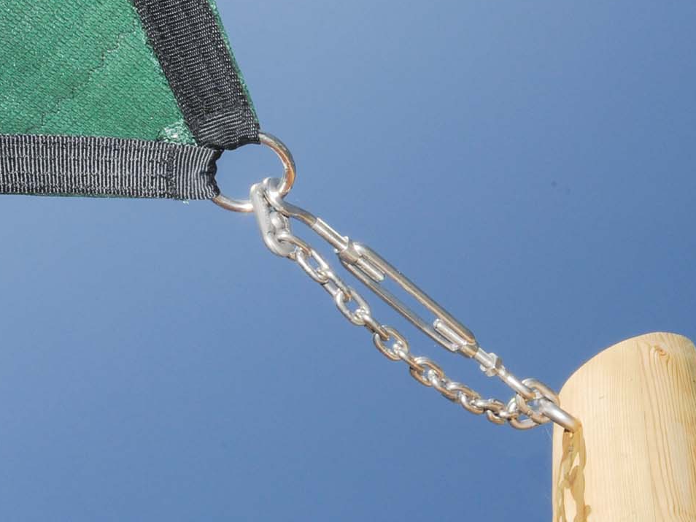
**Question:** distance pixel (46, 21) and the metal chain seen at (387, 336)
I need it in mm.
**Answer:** 322 mm

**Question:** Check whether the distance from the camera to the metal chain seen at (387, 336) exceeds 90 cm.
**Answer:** yes

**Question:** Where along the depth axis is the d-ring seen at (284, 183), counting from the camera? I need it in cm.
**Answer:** 112.6 cm

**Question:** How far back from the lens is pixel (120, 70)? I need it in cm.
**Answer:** 109.9 cm

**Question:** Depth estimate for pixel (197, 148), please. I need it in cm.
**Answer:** 111.0 cm

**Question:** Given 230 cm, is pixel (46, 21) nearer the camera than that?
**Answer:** yes

